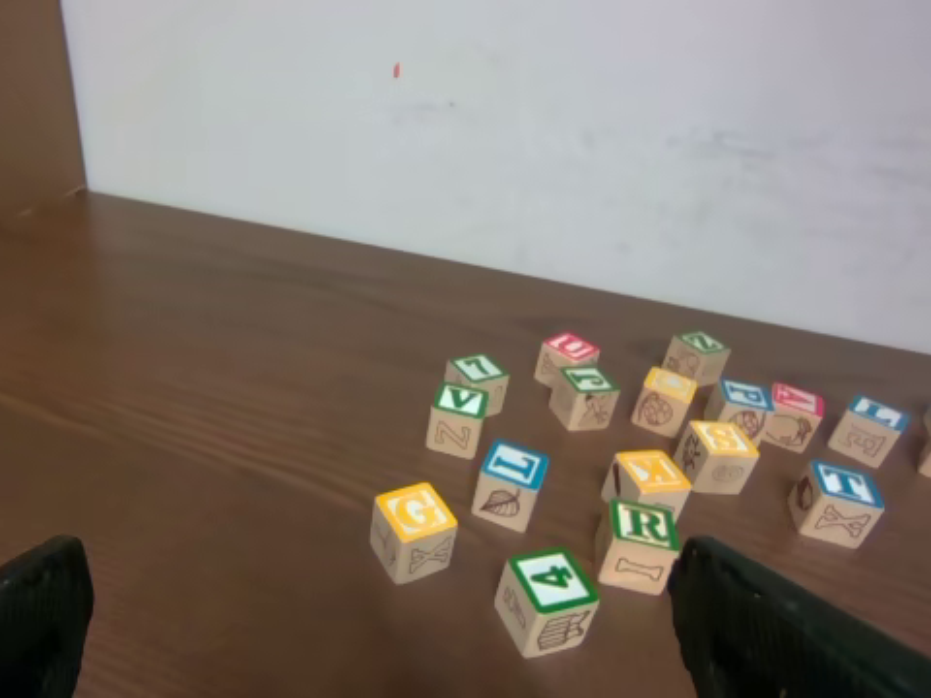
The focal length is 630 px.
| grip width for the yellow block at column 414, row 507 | 0.03m. |
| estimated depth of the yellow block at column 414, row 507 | 0.30m. |
